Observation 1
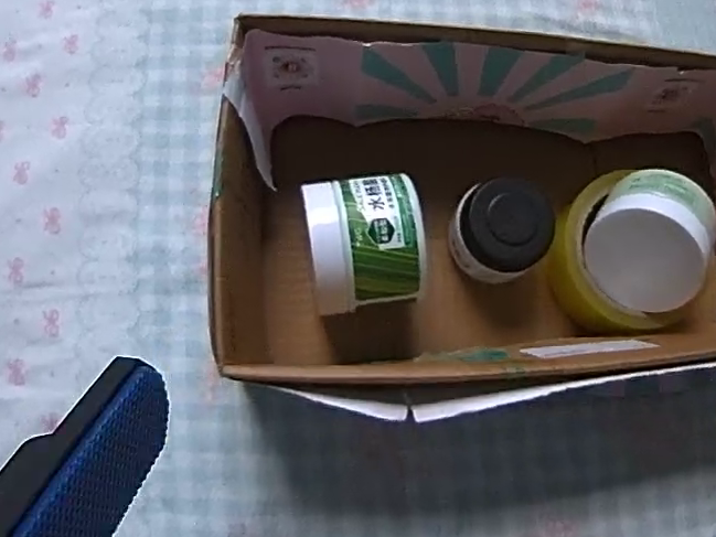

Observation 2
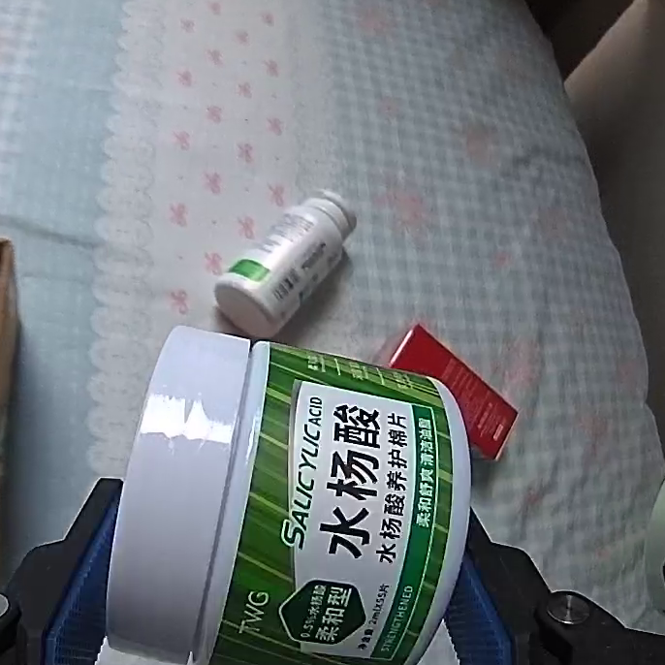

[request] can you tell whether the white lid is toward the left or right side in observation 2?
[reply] Left.
